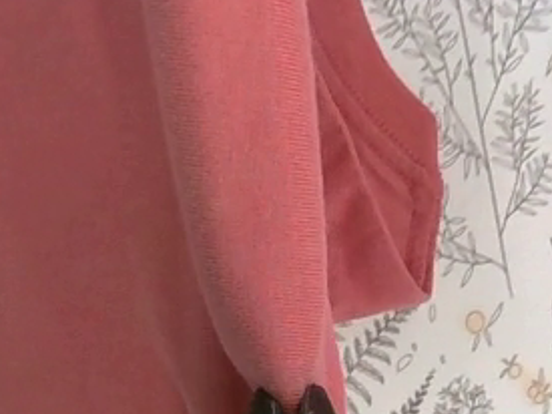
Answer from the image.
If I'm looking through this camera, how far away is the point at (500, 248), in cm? 31.3
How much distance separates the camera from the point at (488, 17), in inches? 12.3
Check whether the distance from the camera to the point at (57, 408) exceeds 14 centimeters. yes
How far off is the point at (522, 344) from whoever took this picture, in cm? 31.5
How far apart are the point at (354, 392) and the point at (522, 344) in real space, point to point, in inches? 2.9
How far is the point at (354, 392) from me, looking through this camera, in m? 0.300
